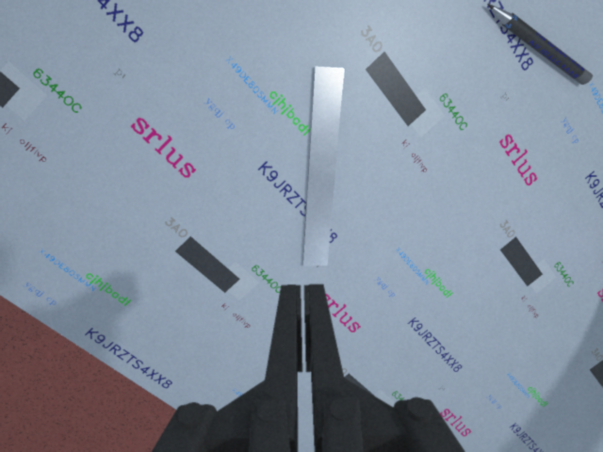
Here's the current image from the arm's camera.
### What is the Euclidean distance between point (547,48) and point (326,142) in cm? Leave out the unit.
21

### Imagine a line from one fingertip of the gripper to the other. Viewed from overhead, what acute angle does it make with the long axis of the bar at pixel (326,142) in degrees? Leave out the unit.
86

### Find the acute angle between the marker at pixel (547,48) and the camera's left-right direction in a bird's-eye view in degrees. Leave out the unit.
28

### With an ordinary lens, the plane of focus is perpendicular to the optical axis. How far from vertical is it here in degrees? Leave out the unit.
70

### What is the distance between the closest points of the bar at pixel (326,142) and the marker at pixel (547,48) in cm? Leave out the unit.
13

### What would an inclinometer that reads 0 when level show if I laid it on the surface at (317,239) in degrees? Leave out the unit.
0

